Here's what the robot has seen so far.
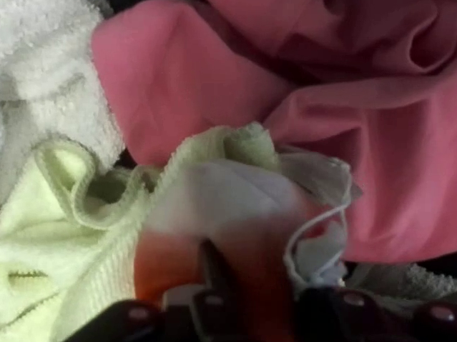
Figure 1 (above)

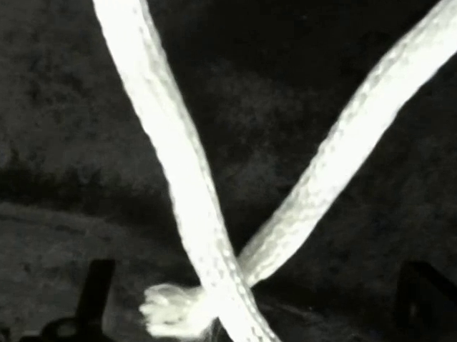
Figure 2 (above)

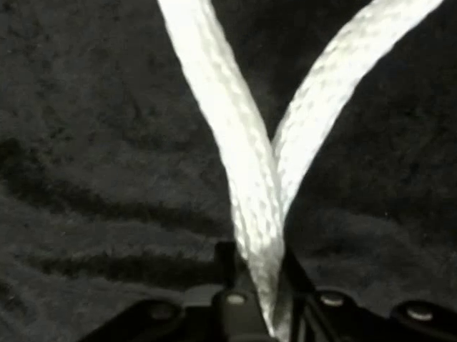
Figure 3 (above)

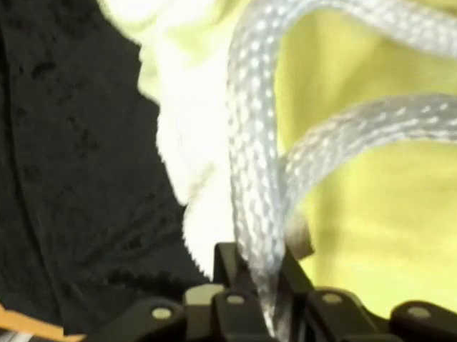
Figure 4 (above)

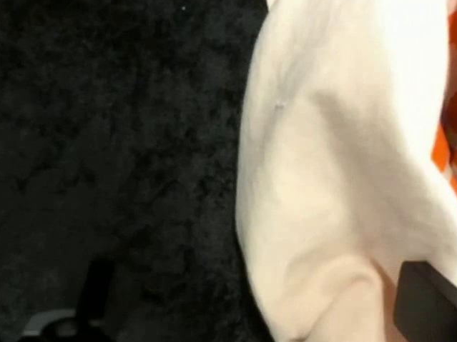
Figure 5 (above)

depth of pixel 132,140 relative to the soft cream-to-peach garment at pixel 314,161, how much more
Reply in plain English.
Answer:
Depth difference is 3.5 cm.
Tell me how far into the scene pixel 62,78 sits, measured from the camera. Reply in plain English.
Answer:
Close to 20.0 cm.
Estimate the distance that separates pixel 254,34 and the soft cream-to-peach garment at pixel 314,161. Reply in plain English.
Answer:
Straight line: 7.6 cm.
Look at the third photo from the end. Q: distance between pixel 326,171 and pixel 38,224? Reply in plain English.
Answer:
I'd say 13.9 cm.
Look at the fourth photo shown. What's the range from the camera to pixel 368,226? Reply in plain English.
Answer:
About 24.8 cm.
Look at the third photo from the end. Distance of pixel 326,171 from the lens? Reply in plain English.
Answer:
Around 23.7 cm.
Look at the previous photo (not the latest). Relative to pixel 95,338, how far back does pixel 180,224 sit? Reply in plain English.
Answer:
Just about 27.6 cm.
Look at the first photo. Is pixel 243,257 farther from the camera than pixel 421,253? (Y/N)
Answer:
N
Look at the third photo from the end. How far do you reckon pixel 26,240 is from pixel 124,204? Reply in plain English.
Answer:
Approximately 5.7 cm.
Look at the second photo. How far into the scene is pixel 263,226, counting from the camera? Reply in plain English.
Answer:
Estimated at 18.4 cm.
